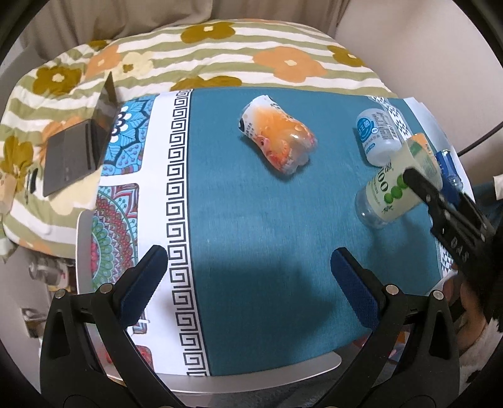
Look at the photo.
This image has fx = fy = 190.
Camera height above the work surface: 20.7 cm.
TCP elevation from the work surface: 7.3 cm.
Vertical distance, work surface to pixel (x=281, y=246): 0.0 cm.
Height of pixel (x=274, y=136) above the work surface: 4.9 cm.
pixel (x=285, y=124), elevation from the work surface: 5.7 cm.
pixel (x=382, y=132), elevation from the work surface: 5.5 cm.
